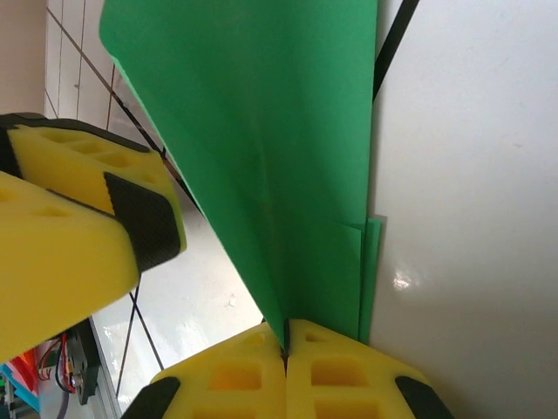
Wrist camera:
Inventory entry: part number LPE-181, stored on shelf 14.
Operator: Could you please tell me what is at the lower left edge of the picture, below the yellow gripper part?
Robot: It is a cluster of electronics with coloured wires.
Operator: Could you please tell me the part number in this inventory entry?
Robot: The part number is LPE-181.
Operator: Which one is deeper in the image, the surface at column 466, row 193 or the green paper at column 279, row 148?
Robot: the green paper at column 279, row 148
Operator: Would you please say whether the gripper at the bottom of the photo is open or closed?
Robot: It looks closed.
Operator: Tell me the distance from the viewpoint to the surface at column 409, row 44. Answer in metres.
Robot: 0.071 metres
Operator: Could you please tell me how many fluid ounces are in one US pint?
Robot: 16 fluid ounces
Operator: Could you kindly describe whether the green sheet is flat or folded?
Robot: The green sheet is folded, with overlapping layers near its lower right edge.
